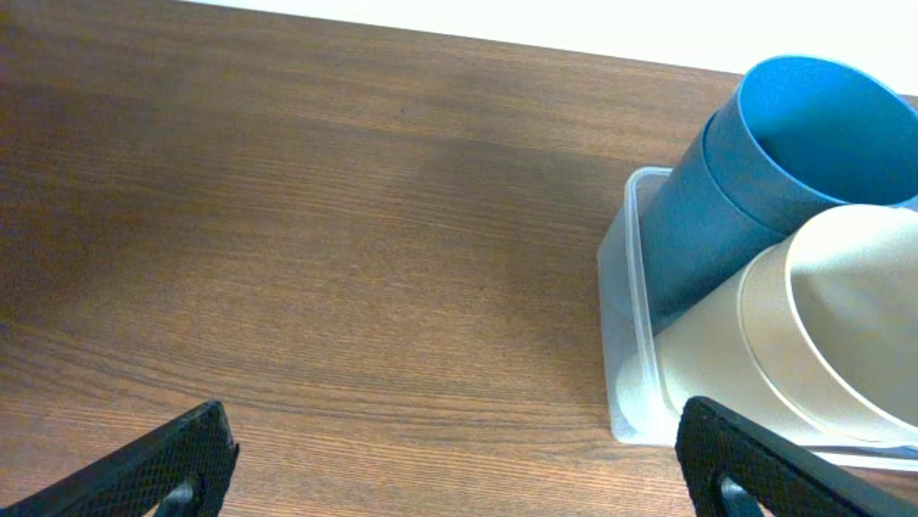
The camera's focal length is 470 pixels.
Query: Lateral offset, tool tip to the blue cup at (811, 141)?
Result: right 20.1 centimeters
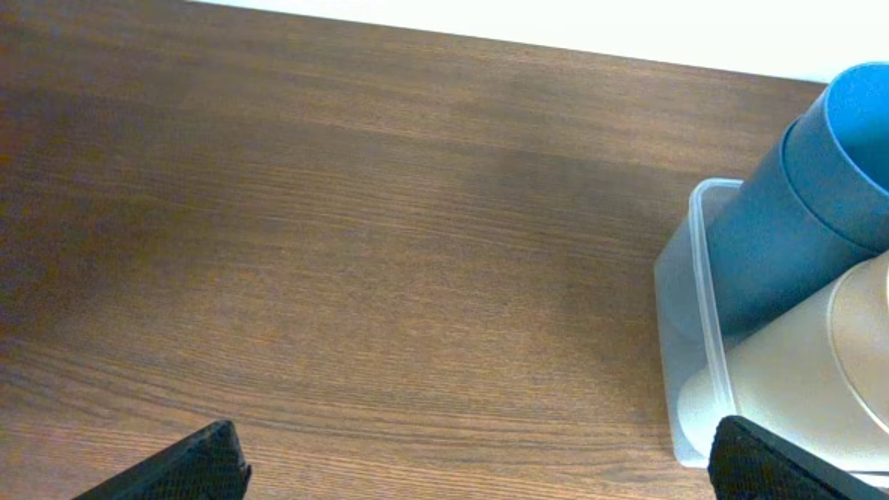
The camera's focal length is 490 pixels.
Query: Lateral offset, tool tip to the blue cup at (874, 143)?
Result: right 20.8 centimeters
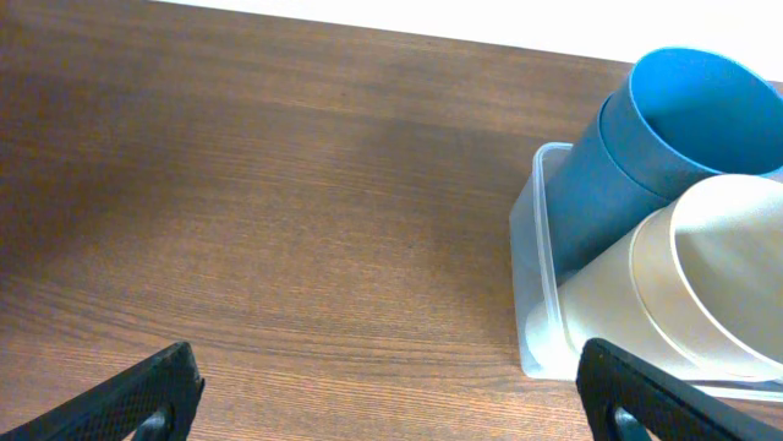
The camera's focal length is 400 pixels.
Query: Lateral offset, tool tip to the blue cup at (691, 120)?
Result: right 20.1 centimeters
